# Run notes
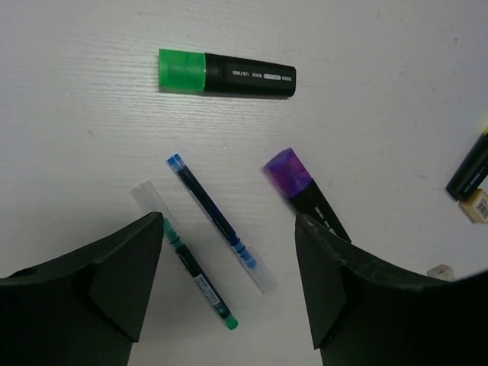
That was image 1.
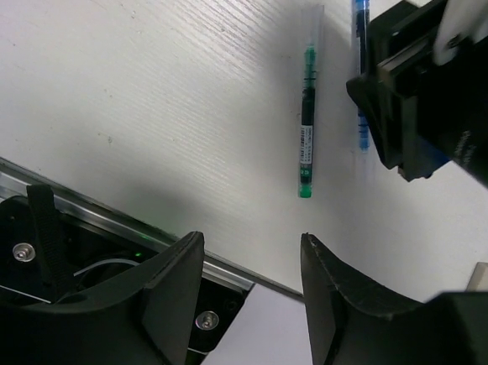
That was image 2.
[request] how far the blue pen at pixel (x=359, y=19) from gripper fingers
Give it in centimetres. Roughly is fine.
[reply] 19
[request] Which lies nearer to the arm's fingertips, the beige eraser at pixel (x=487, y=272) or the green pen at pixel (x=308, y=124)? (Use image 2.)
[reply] green pen
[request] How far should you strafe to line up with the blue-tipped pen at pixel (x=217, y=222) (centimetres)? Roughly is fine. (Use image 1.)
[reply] left by 1
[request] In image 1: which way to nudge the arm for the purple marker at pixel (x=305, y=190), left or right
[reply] right
